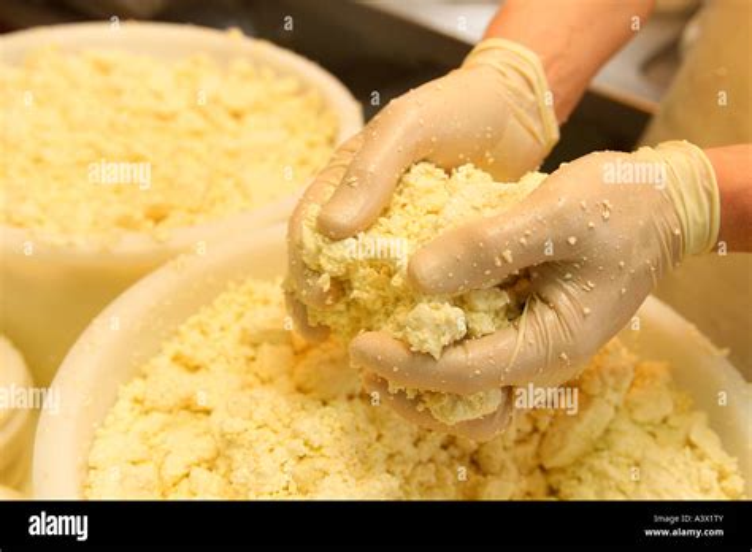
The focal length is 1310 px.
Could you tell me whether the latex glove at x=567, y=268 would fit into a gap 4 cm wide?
nope

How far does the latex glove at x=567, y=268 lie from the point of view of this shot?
About 67.9 cm.

